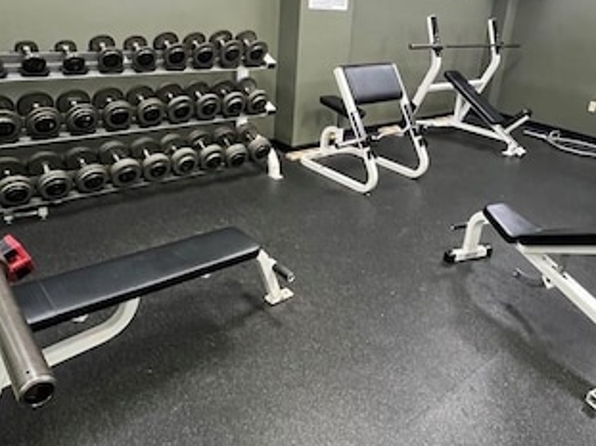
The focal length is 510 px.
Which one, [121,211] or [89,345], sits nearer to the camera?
[89,345]

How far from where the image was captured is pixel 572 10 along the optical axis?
187 inches

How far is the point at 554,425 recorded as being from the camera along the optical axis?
1.67 meters

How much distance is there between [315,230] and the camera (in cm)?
285

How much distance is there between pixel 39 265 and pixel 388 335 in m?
1.60

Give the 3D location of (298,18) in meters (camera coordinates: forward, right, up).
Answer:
(3.56, 0.01, 1.49)

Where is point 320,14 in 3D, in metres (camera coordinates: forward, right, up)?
(3.64, 0.18, 1.56)

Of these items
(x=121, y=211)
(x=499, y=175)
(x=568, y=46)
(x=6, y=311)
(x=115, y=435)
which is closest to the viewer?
(x=6, y=311)

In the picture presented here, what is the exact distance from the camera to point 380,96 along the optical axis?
3601 millimetres

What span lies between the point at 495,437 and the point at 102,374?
1.31 metres

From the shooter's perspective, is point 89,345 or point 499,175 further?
point 499,175

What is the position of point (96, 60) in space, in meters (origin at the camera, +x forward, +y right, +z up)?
(2.79, -1.08, 0.90)

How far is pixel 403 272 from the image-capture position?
248cm

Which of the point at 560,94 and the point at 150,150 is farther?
the point at 560,94

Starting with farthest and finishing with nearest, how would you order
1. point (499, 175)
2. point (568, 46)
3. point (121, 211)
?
point (568, 46) > point (499, 175) > point (121, 211)

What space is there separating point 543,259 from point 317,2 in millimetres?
2516

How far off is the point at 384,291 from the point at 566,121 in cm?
393

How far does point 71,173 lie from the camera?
9.47 ft

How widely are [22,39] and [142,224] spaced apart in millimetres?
1200

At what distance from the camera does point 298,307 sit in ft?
7.25

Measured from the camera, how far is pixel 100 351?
194 cm

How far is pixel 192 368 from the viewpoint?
1.87 m

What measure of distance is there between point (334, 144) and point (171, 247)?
213 centimetres
